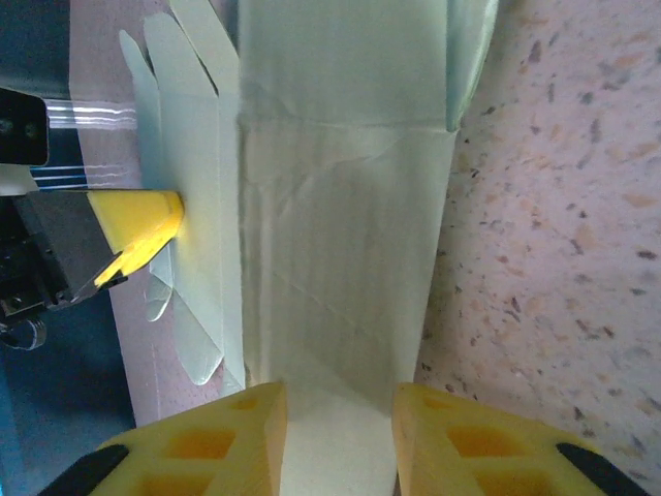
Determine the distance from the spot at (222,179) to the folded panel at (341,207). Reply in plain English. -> The straight-line distance between the spot at (222,179) and the folded panel at (341,207) is 9.7 centimeters.
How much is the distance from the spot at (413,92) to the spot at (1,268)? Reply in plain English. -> The spot at (413,92) and the spot at (1,268) sit about 22.6 centimeters from each other.
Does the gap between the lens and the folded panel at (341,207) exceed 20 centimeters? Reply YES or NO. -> NO
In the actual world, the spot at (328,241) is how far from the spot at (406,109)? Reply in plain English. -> The Euclidean distance from the spot at (328,241) to the spot at (406,109) measures 4.2 centimeters.
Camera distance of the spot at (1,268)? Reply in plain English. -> The spot at (1,268) lies at roughly 20.6 centimeters from the camera.
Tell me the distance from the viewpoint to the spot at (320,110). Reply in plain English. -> Seen from the camera, the spot at (320,110) lies at a depth of 11.4 centimeters.
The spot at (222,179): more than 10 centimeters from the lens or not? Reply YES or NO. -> YES
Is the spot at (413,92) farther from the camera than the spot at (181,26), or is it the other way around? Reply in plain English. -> When the spot at (413,92) and the spot at (181,26) are compared by camera distance, the farther is the spot at (181,26).
